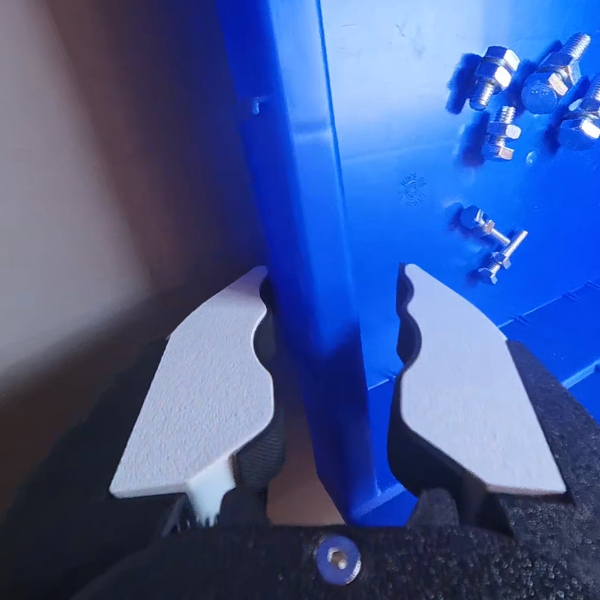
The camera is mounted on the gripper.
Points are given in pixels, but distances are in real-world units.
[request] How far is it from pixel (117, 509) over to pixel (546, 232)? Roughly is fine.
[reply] 9 inches.
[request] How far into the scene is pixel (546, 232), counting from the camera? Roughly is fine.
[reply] 8 inches.
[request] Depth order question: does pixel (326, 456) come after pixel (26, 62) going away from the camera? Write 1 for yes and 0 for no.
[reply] 1
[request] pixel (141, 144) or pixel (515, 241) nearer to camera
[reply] Pixel (141, 144).
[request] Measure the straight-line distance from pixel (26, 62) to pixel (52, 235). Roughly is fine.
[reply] 2 inches.
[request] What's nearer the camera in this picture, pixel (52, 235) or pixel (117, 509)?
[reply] Pixel (117, 509).
